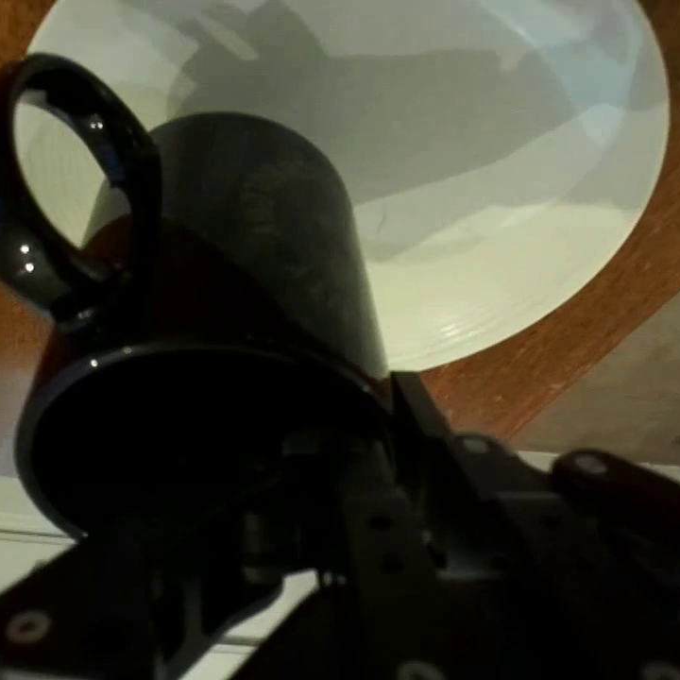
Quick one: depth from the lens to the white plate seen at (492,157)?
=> 9.7 inches
